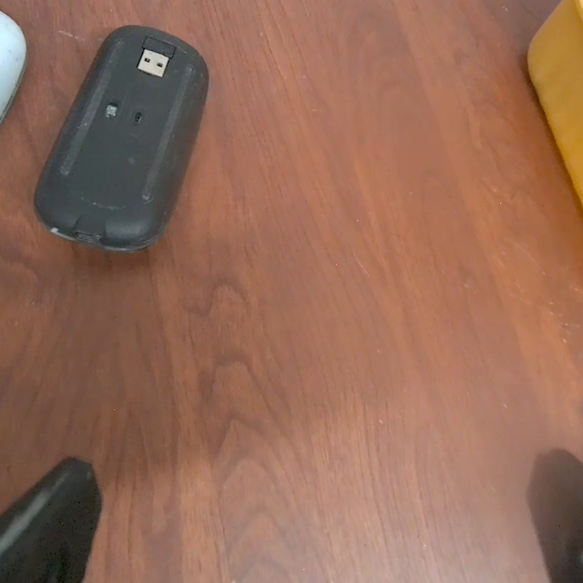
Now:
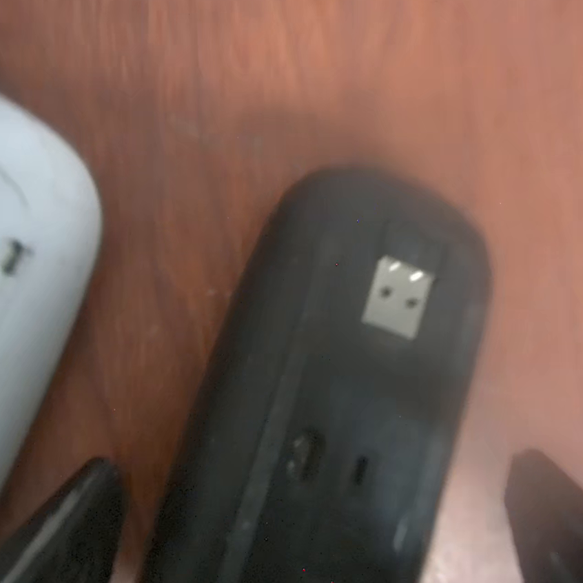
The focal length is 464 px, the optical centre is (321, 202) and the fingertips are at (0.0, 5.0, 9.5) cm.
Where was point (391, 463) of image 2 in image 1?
[152, 116]
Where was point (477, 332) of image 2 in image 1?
[192, 78]
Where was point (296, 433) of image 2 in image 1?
[107, 102]
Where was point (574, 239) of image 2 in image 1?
[268, 78]
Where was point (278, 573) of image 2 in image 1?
[100, 142]
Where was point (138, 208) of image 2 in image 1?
[44, 62]
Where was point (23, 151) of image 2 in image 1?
out of view
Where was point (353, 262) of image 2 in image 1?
[132, 49]
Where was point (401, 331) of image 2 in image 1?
[155, 73]
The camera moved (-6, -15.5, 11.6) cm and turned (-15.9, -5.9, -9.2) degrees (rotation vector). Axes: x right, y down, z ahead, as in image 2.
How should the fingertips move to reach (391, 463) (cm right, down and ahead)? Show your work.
Match in image 1: (152, 116)
Lens distortion: small
Corrected for the turn = (152, 116) rotated by (15.9, 5.9, 9.2) degrees = (218, -48)
Shift in y = -48 - 463 = -511 px
Pixels from centre = -48 - 202 = -250 px
Depth = (focal length * move down - pixels from centre * move ahead) / shift = (464 * (-15.5) - (-250) * 11.6) / (-511) = (-7192 - (-2900)) / (-511) = -4292 / (-511) = 8.4 cm
Right of the camera ~ 1.3 cm
Down from the camera ~ 4.4 cm
Offset = (right, down, depth) - fingertips = (1.3, 4.4, 8.4) - (0.0, 5.0, 9.5) = (1.3, -0.6, -1.1) cm
Would closing now pinch that exact spot? maybe
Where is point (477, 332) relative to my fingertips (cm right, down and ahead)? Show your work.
Match in image 1: (192, 78)
Lens distortion: small
Corrected for the turn = (192, 78) rotated by (15.9, 5.9, 9.2) degrees = (264, -88)
Shift in y = -88 - 332 = -420 px
Pixels from centre = -88 - 202 = -290 px
Depth = (focal length * move down - pixels from centre * move ahead) / shift = (464 * (-15.5) - (-290) * 11.6) / (-420) = (-7192 - (-3364)) / (-420) = -3828 / (-420) = 9.1 cm
Right of the camera ~ 3.1 cm
Down from the camera ~ 2.4 cm
Offset = (right, down, depth) - fingertips = (3.1, 2.4, 9.1) - (0.0, 5.0, 9.5) = (3.1, -2.6, -0.4) cm
Would closing now pinch that exact spot? no
